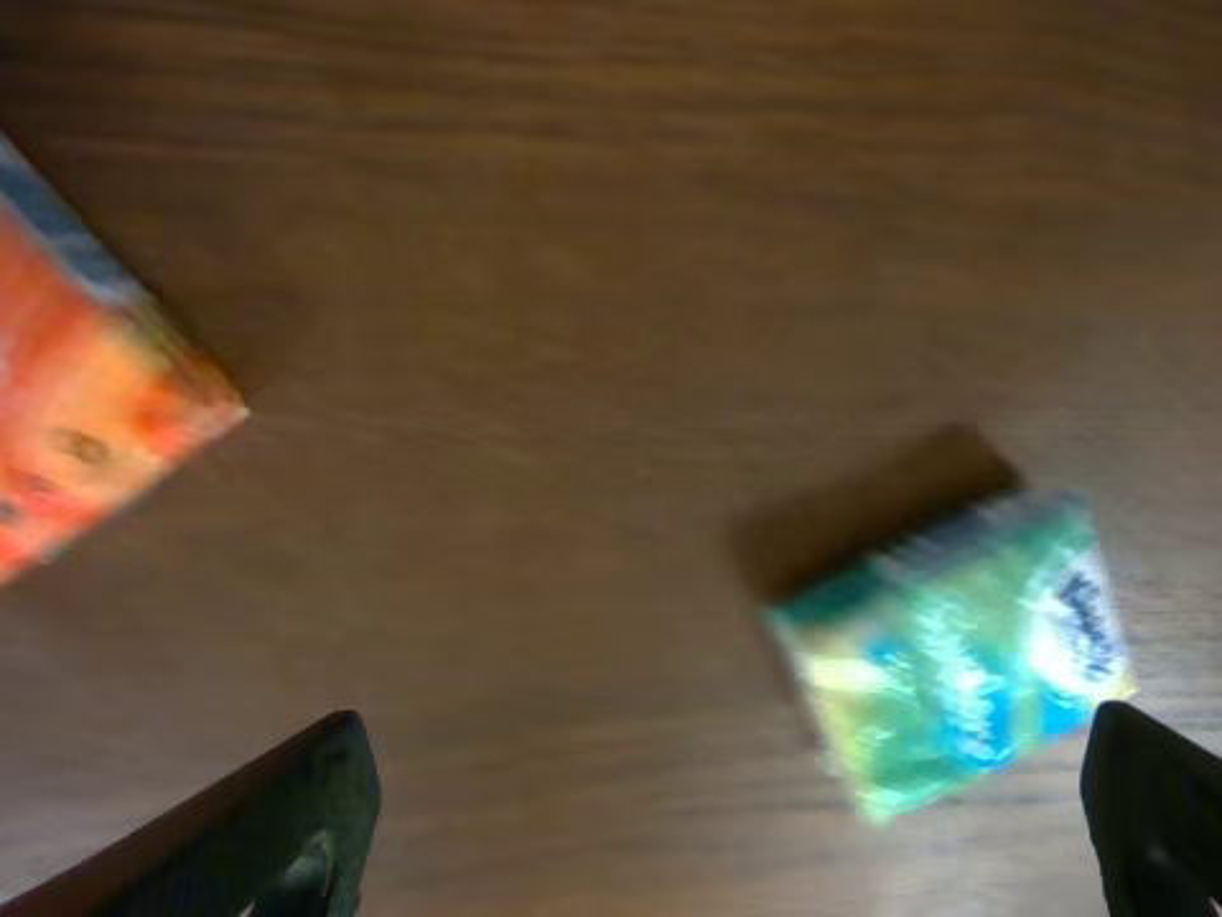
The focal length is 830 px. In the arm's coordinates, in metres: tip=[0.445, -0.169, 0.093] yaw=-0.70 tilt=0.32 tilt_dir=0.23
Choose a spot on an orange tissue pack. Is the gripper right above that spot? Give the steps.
Orange tissue pack: at (75, 398)
Spot straight below the gripper: (649, 519)
Gap right in the picture ~ -0.099 m
Gap up in the picture ~ 0.033 m
Picture right, in the arm's axes = (cos(yaw), sin(yaw)) = (cos(-0.70), sin(-0.70)) = (0.765, -0.644)
Picture up, in the arm's axes = (-sin(yaw), cos(yaw)) = (0.644, 0.765)
Move = gap right * picture right + gap up * picture up = -0.099 * (0.765, -0.644) + 0.033 * (0.644, 0.765) = (-0.054, 0.089) m
Goal = tip + move = (0.445, -0.169) + (-0.054, 0.089) = (0.391, -0.080) m
Distance to move = sqrt((-0.054)**2 + 0.089**2) = 0.104 m
Lined up (within 0.02 m)? 0.104 >= 0.02, so no
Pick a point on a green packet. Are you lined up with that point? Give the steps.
Green packet: at (955, 653)
Spot straight below the gripper: (649, 519)
Gap right in the picture ~ 0.066 m
Gap up in the picture ~ -0.027 m
Picture right, in the arm's axes = (cos(yaw), sin(yaw)) = (cos(-0.70), sin(-0.70)) = (0.765, -0.644)
Picture up, in the arm's axes = (-sin(yaw), cos(yaw)) = (0.644, 0.765)
Move = gap right * picture right + gap up * picture up = 0.066 * (0.765, -0.644) + (-0.027) * (0.644, 0.765) = (0.033, -0.063) m
Goal = tip + move = (0.445, -0.169) + (0.033, -0.063) = (0.478, -0.232) m
Distance to move = sqrt(0.033**2 + (-0.063)**2) = 0.071 m
Lined up (within 0.02 m)? 0.071 >= 0.02, so no
